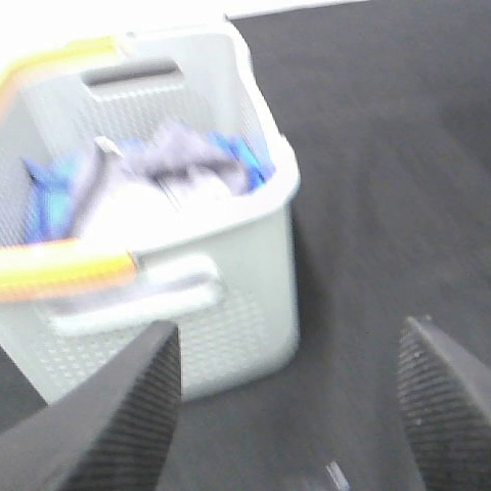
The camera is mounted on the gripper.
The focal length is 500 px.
**Question:** Is the orange handle at (49, 267) less than 0.3 meters away from the gripper tips or not? (yes/no)
**Answer:** Yes.

**Question:** Depth of the towel at (173, 153) from the viewer? Give it in metres.
**Answer:** About 0.527 meters.

**Question:** Along the line the hand is pointing, how far ahead of the fingertips does the basket at (237, 297) lie? Give it in metres.
**Answer:** About 0.227 meters.

**Question:** Find the left/right offset of the basket at (237, 297) relative to the tips of the gripper. Give it in metres.
**Answer:** Left: 0.033 meters.

**Question:** Left or right: which way must the jaws travel to line up with the towel at (173, 153)?
**Answer:** Left.

